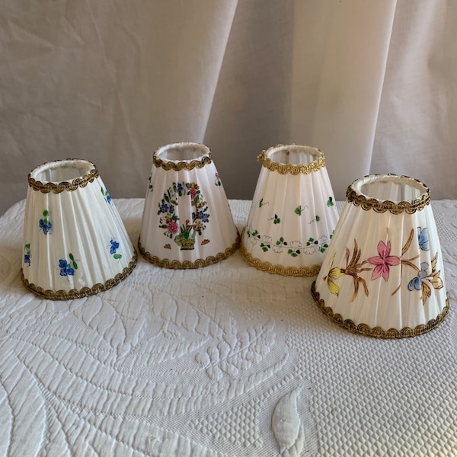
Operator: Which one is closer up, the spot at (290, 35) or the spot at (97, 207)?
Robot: spot at (97, 207)
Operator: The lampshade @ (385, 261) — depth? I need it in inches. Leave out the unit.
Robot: 24.4
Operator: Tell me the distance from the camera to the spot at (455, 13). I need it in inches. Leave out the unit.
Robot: 33.2
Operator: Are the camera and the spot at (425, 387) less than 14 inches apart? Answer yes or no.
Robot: no
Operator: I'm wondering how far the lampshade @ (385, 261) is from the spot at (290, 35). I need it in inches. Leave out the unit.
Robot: 14.3
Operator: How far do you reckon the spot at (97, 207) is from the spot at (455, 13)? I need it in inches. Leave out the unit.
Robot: 18.7
